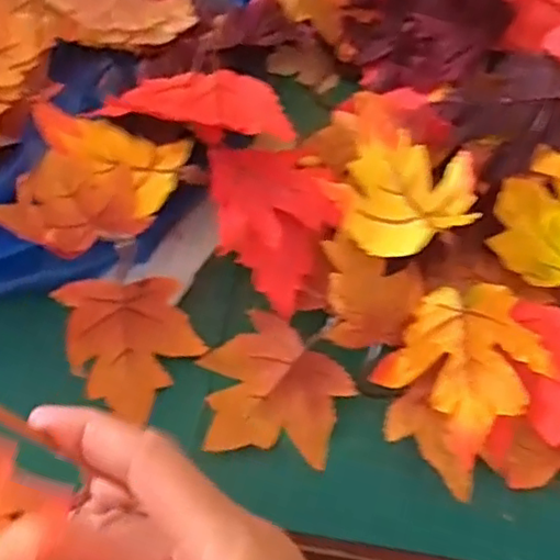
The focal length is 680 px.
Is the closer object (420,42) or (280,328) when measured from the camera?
(280,328)

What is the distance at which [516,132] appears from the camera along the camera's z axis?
42.4 cm

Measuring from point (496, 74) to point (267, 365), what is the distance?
237mm

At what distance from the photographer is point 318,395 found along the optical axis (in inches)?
14.68

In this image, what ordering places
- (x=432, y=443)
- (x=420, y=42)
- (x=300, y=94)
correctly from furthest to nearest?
(x=300, y=94)
(x=420, y=42)
(x=432, y=443)

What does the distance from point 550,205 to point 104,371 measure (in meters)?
0.277

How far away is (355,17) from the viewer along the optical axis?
52.1 cm

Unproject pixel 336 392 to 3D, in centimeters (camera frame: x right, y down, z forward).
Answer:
(3.1, 6.1, 37.3)

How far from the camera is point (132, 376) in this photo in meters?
0.382

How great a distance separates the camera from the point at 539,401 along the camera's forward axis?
0.367 m

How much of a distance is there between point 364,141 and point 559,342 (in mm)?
164

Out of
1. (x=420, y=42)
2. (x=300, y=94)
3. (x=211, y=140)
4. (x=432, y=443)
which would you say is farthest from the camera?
(x=300, y=94)

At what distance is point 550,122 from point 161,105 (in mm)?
242

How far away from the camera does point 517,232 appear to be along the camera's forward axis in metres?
0.404

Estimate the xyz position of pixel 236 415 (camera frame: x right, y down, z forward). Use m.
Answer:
(-0.024, 0.074, 0.376)

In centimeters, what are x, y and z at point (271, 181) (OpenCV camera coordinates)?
(-0.5, -5.8, 40.6)

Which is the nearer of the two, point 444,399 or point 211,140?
point 444,399

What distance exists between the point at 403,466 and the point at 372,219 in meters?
0.140

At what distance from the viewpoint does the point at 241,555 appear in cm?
18.5

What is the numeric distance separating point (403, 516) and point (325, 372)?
0.277 ft

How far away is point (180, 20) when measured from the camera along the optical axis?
517 millimetres

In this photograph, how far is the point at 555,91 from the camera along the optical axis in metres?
0.406

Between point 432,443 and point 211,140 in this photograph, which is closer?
point 432,443
